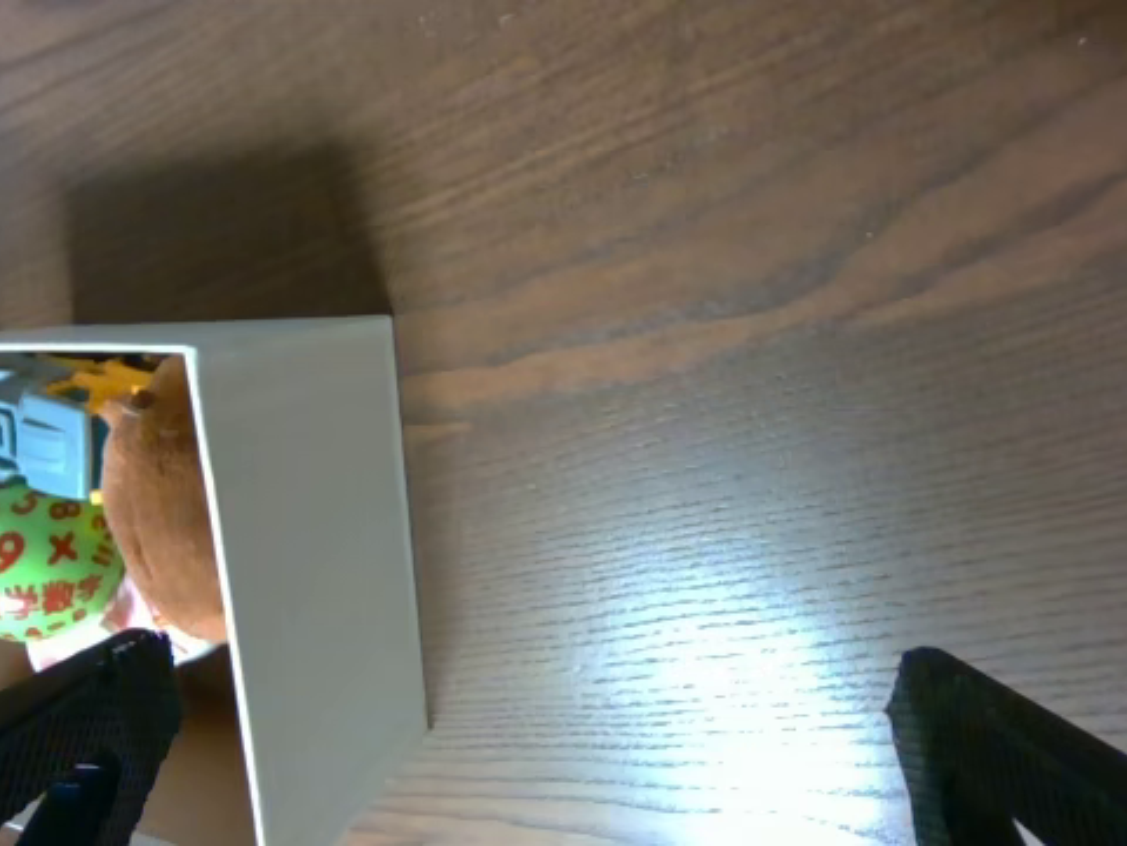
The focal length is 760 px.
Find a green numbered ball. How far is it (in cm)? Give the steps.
Location: (31, 565)
Edges: (1, 489), (55, 632)
Size in pixels = sqrt((55 - 1)^2 + (632 - 489)^2) = 153 px
Physical size ≈ 6.1 cm
Depth = focal length * physical size / size in pixels = 760 * 6.1 / 153 = 30.3 cm
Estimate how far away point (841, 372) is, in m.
0.243
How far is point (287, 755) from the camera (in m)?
0.246
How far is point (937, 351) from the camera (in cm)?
23.1
